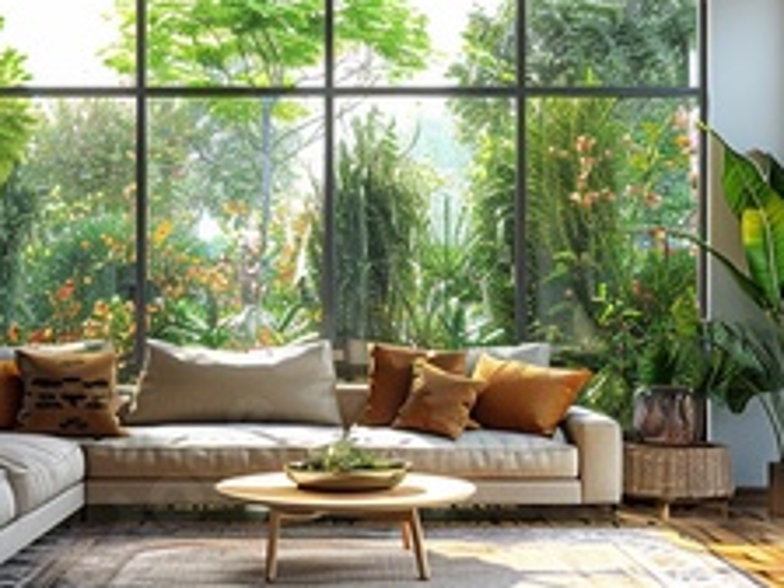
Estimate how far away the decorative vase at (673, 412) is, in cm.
661.7
